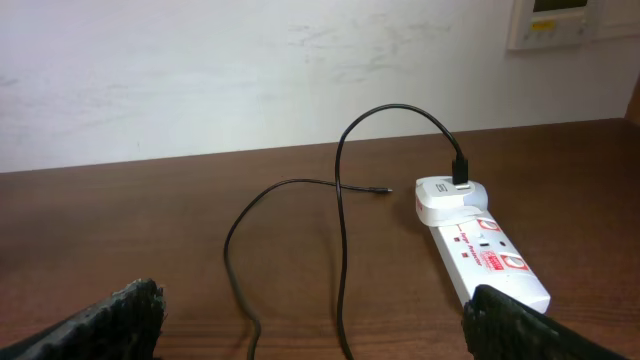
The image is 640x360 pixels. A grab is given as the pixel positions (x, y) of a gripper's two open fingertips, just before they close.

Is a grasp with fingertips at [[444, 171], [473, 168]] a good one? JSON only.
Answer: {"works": true}

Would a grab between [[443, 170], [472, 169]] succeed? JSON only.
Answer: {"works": true}

